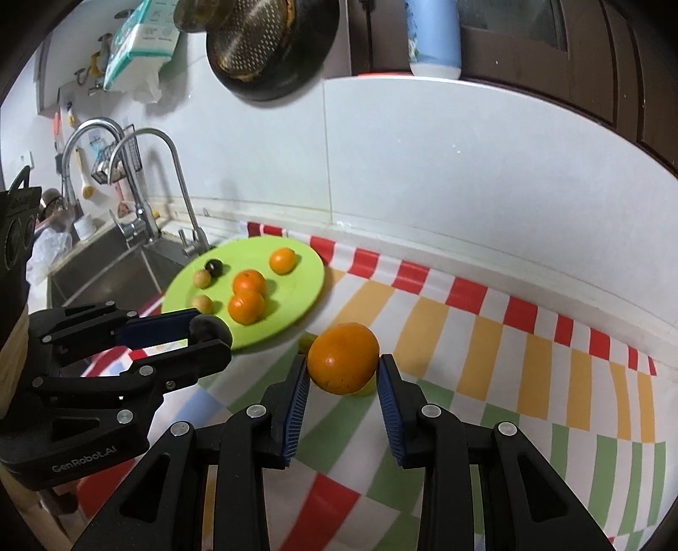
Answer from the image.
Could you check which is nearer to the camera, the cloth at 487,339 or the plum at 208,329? plum
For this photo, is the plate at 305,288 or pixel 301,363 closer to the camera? pixel 301,363
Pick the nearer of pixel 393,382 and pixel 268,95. pixel 393,382
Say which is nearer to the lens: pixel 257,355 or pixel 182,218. pixel 257,355
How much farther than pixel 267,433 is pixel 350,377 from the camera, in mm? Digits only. 33
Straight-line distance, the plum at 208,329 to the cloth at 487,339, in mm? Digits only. 257
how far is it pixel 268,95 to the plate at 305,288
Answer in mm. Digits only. 261
